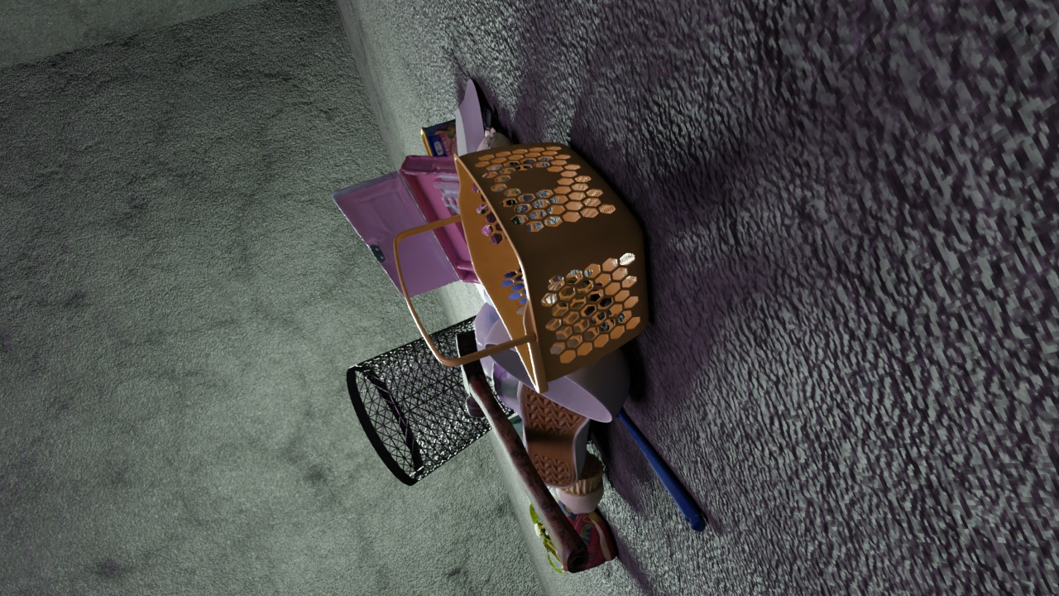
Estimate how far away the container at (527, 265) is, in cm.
58.5
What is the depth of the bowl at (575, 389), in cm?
67.3
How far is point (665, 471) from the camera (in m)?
0.67
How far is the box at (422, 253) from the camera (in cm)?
94.6
